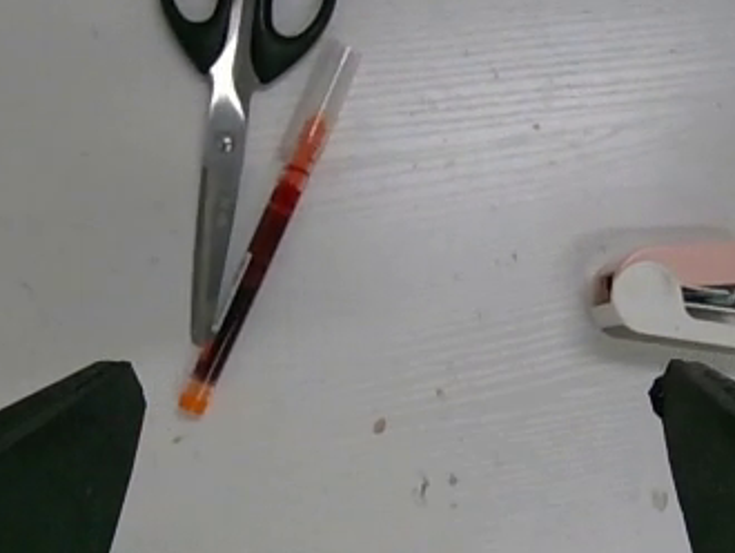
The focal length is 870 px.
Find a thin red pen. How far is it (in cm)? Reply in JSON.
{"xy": [330, 81], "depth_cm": 31.9}
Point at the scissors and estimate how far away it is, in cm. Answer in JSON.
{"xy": [237, 47], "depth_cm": 31.1}
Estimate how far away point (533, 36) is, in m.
0.33
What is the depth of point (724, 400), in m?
0.12
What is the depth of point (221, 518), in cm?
30.0
